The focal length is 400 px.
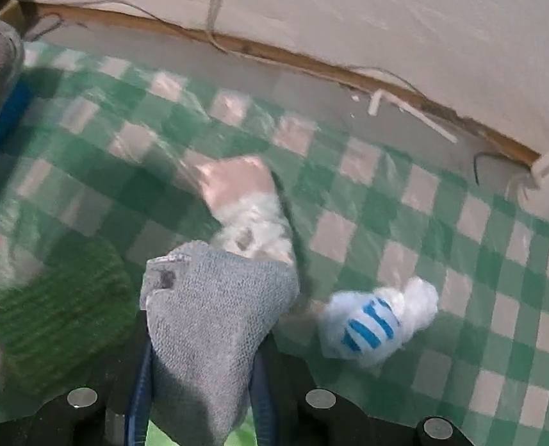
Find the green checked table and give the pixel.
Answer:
(474,323)

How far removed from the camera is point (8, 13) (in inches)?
30.39

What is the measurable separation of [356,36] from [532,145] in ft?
1.741

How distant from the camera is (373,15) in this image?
724 millimetres

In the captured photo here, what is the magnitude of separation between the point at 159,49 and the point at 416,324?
883 millimetres

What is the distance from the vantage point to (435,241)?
1.052 feet

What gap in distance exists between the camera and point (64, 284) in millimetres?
247

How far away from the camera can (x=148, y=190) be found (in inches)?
11.72

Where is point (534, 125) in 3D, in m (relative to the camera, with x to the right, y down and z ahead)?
(0.651, -0.230, 0.797)

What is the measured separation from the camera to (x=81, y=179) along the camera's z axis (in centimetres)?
28.4

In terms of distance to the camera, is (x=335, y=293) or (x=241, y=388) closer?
(x=241, y=388)

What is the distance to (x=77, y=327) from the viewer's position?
0.235m

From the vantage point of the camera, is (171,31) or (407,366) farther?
(171,31)

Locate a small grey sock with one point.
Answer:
[218, 316]

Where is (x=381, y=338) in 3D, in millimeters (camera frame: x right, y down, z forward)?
(71, 73, 243)

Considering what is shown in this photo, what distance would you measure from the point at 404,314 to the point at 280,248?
0.317 feet

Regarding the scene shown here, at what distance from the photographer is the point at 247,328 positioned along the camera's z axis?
10.2 centimetres

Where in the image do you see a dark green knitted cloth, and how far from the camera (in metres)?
(60, 309), 0.237 metres

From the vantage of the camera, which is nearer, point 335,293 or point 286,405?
point 286,405

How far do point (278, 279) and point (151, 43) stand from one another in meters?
0.950
